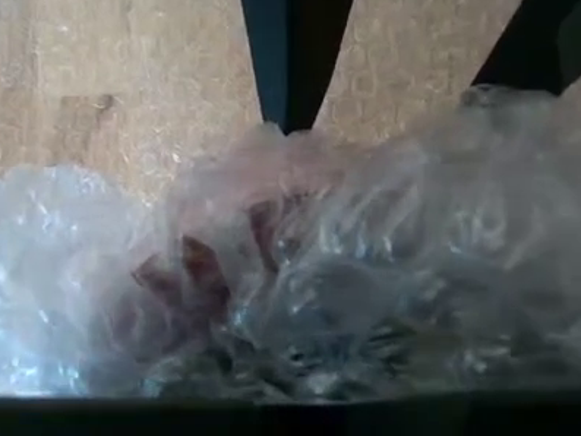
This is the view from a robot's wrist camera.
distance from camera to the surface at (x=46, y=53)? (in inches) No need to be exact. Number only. 6
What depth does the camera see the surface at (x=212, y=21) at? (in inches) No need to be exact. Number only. 6
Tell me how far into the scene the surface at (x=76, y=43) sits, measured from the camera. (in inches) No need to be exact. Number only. 6
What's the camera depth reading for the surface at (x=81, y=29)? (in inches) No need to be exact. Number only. 6
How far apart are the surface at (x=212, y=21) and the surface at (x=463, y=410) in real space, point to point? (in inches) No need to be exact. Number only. 5
